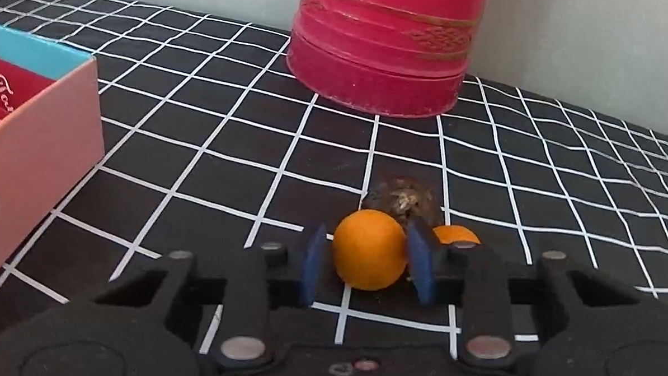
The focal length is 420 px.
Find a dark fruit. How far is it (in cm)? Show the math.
Position in the image: (404, 198)
Edge pixels: (371, 186), (440, 214)
Apparent size = sqrt((440 - 371)^2 + (214 - 186)^2) = 74 px
Actual size: about 3.5 cm
Depth = focal length * actual size / apparent size = 420 * 3.5 / 74 = 19.9 cm
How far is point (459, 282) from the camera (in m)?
0.09
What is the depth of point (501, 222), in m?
0.22
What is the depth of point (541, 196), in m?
0.25
